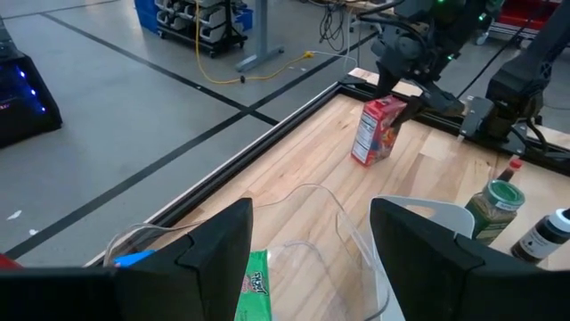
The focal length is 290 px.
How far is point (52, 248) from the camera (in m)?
1.297
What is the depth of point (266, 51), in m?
3.058
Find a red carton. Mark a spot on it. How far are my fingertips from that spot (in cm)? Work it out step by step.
Where the fingertips would meet: at (314, 213), depth ≈ 11.0 cm
Red carton: at (377, 135), depth ≈ 49.8 cm
Ahead = object depth - fingertip depth = 49.8 - 11.0 = 38.8 cm
Right of the fingertips ≈ 14.5 cm
Down from the fingertips ≈ -6.7 cm
Total distance = √(ahead² + right² + down²) = √(38.8² + 14.5² + (-6.7)²) = 42.0 cm
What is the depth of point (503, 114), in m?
0.583
